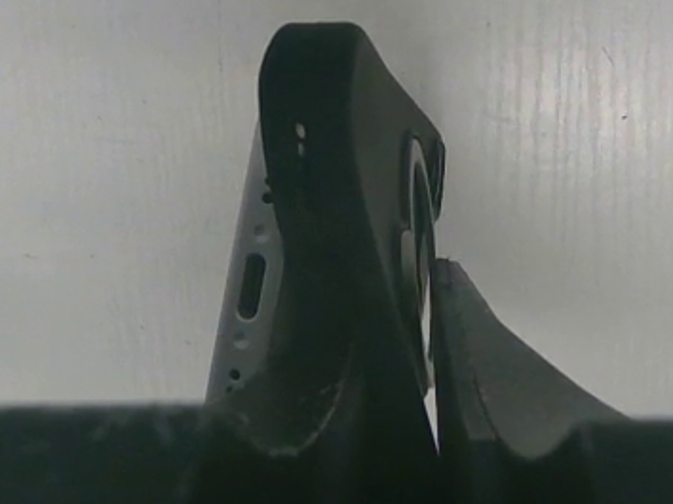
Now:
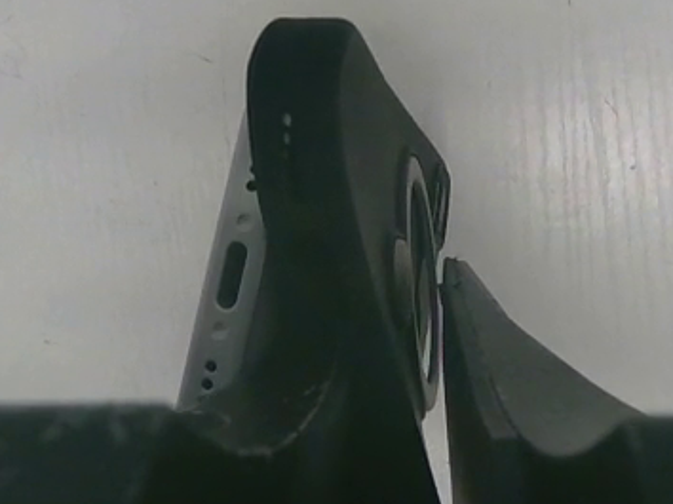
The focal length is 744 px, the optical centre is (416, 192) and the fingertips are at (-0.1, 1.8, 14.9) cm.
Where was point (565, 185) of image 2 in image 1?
[556, 130]
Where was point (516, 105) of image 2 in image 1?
[514, 47]
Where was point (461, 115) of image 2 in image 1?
[458, 54]
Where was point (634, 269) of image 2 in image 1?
[616, 218]
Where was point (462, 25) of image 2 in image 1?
out of view
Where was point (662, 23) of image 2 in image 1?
out of view
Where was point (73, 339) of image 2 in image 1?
[55, 254]
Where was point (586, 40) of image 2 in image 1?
out of view
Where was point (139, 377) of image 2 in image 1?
[122, 294]
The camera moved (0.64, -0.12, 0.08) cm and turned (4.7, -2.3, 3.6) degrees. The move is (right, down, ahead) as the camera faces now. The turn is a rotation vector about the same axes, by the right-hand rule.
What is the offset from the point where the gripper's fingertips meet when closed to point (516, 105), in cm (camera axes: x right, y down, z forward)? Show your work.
Same point in image 1: (514, 47)
Lens distortion: small
Corrected for the turn = (514, 47) rotated by (-4.7, 2.3, -3.6) degrees = (536, 102)
Disparity in x = 536 - 516 = 20 px
Pixels from centre = 536 - 416 = 120 px
Depth = (focal length * move right - pixels from centre * move ahead) / disparity = (744 * 0.64 - 120 * 0.08) / 20 = (476.16 - 9.6) / 20 = 466.56 / 20 = 23.3 cm
Right of the camera = (x - centre x) * depth / focal length = (516 - 416) * 23.3 / 744 = 3.1 cm
Down from the camera = (y - centre y) * depth / focal length = (105 - 192) * 23.3 / 744 = -2.7 cm
From the fingertips = (right, down, depth) - fingertips = (3.1, -2.7, 23.3) - (-0.1, 1.8, 14.9) = (3.2, -4.5, 8.4) cm
If I closed now, would that point be between the fingertips? no
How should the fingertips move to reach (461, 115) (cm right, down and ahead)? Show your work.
Same point in image 1: (458, 54)
Lens distortion: small
Corrected for the turn = (458, 54) rotated by (-4.7, 2.3, -3.6) degrees = (481, 113)
Disparity in x = 481 - 461 = 20 px
Pixels from centre = 481 - 416 = 65 px
Depth = (focal length * move right - pixels from centre * move ahead) / disparity = (744 * 0.64 - 65 * 0.08) / 20 = (476.16 - 5.2) / 20 = 470.96 / 20 = 23.5 cm
Right of the camera = (x - centre x) * depth / focal length = (461 - 416) * 23.5 / 744 = 1.4 cm
Down from the camera = (y - centre y) * depth / focal length = (115 - 192) * 23.5 / 744 = -2.4 cm
From the fingertips = (right, down, depth) - fingertips = (1.4, -2.4, 23.5) - (-0.1, 1.8, 14.9) = (1.5, -4.2, 8.6) cm
If I closed now, would that point be between the fingertips? no
